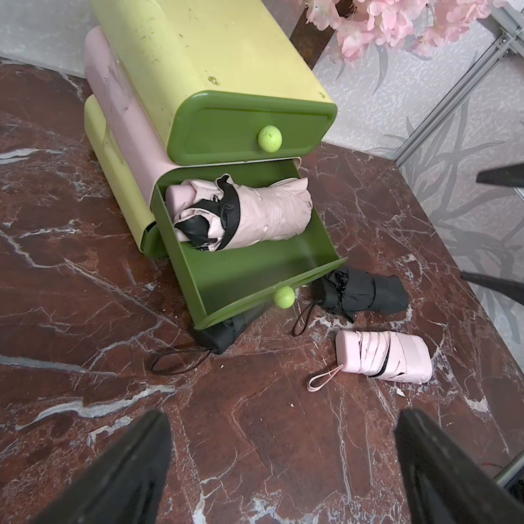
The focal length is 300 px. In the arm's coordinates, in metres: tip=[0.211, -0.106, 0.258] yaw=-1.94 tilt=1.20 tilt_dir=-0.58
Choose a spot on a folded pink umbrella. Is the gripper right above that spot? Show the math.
Folded pink umbrella: at (249, 215)
Spot straight below the gripper: (150, 482)
Gap right in the picture: about 0.024 m
Gap up in the picture: about 0.208 m
Picture right, in the arm's axes = (cos(yaw), sin(yaw)) = (cos(-1.94), sin(-1.94)) = (-0.361, -0.933)
Picture up, in the arm's axes = (-sin(yaw), cos(yaw)) = (0.933, -0.361)
Move = gap right * picture right + gap up * picture up = 0.024 * (-0.361, -0.933) + 0.208 * (0.933, -0.361) = (0.185, -0.097) m
New position = tip + move = (0.211, -0.106) + (0.185, -0.097) = (0.396, -0.203) m
Distance to move = sqrt(0.185^2 + (-0.097)^2) = 0.209 m
Lined up (within 0.02 m)? 0.209 >= 0.02, so no
